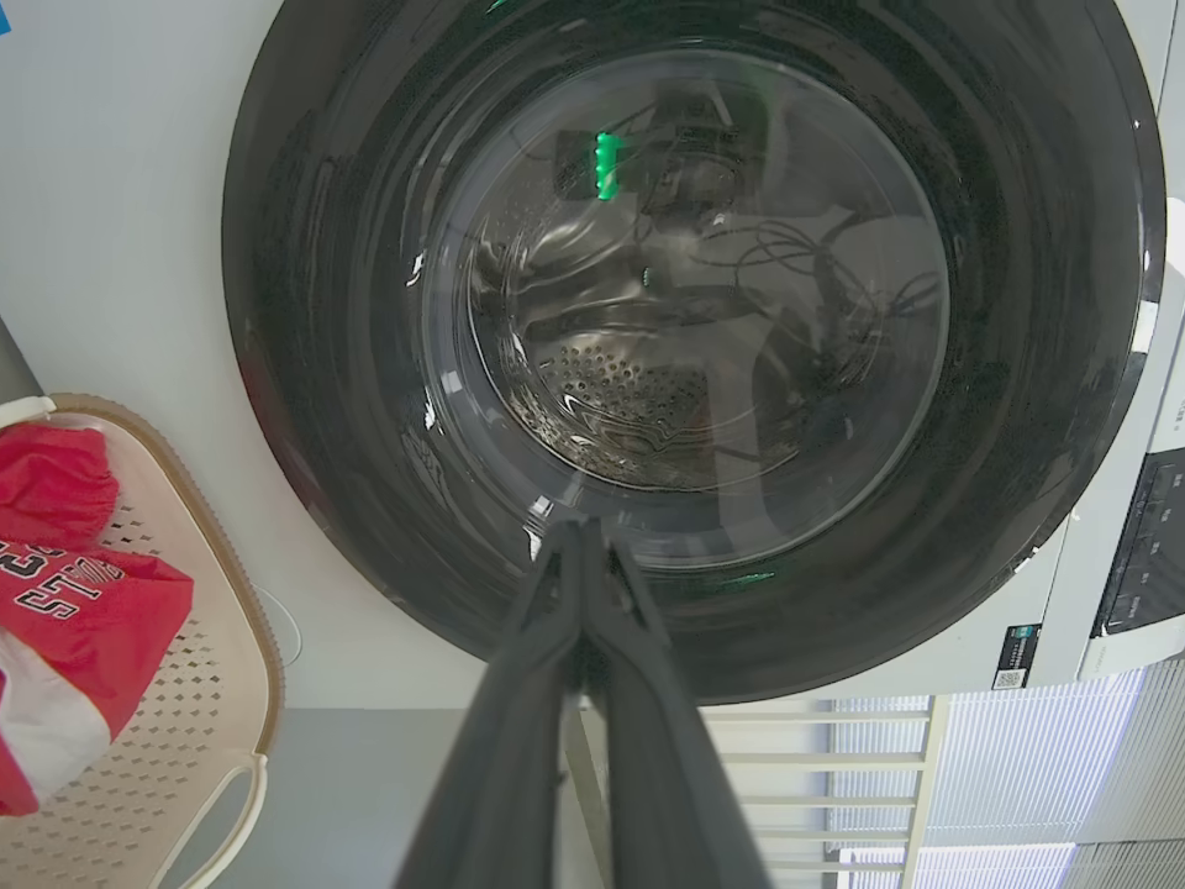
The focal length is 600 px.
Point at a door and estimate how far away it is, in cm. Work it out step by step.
Position in the image: (306, 372)
Edge pixels: (237, 352), (1144, 352)
Span in pixels = 1144 - 237 = 907 px
Real span: about 44.9 cm
Depth = focal length * real span / span in pixels = 600 * 44.9 / 907 = 29.7 cm
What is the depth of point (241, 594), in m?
0.417
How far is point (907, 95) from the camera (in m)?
0.260
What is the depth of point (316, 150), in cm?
27.2
